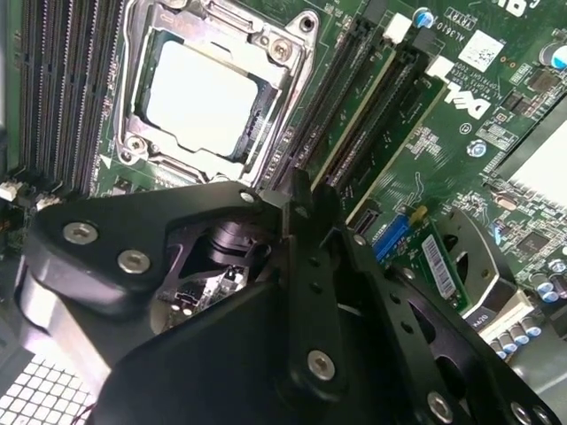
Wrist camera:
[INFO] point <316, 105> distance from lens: 155 millimeters
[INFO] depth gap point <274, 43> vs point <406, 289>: 26 millimeters
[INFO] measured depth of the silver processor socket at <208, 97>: 153 millimeters
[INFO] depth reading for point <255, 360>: 68 millimeters
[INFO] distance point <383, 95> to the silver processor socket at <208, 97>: 75 millimeters
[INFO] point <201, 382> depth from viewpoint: 60 millimeters
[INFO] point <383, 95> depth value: 148 millimeters
